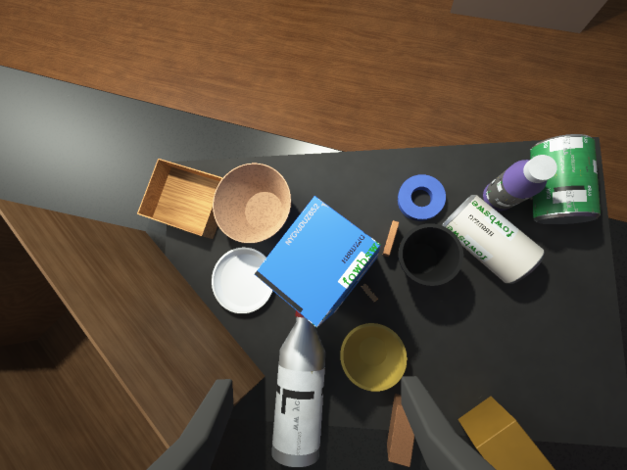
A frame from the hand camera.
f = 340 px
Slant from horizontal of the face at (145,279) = 90 degrees
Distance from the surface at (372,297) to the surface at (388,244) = 81 mm
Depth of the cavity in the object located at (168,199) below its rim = 39 mm
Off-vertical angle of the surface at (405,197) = 90 degrees
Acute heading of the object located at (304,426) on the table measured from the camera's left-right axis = 86 degrees
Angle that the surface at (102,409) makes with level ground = 0 degrees
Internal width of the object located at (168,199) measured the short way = 98 mm
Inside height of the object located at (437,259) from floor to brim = 81 mm
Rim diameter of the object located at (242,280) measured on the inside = 101 mm
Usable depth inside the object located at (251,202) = 62 mm
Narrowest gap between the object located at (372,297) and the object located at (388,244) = 51 mm
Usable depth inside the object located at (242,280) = 13 mm
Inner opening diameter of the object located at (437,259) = 71 mm
